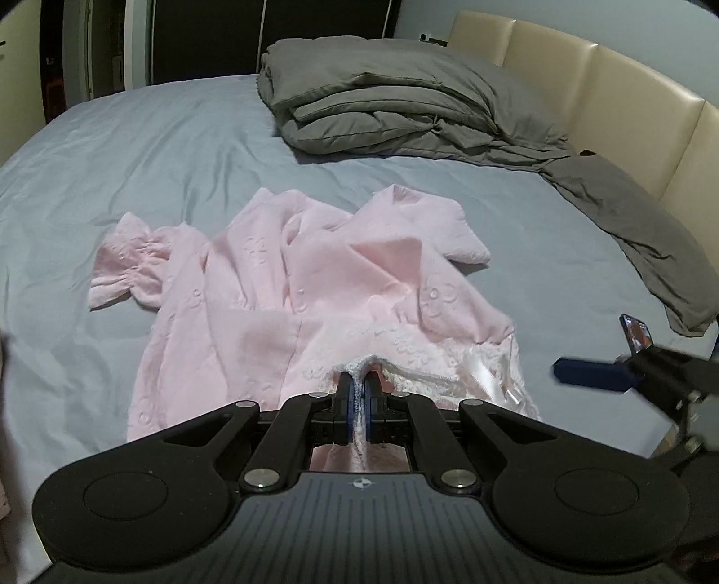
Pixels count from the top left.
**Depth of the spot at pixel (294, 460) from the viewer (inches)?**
2.6

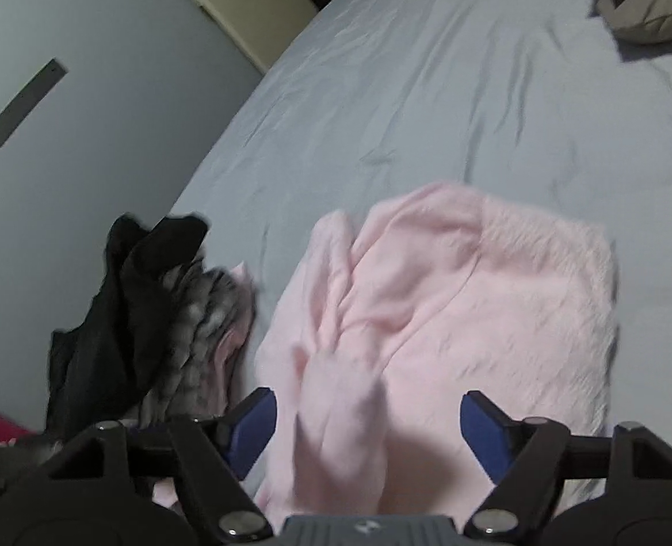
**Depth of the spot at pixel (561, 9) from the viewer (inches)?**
21.3

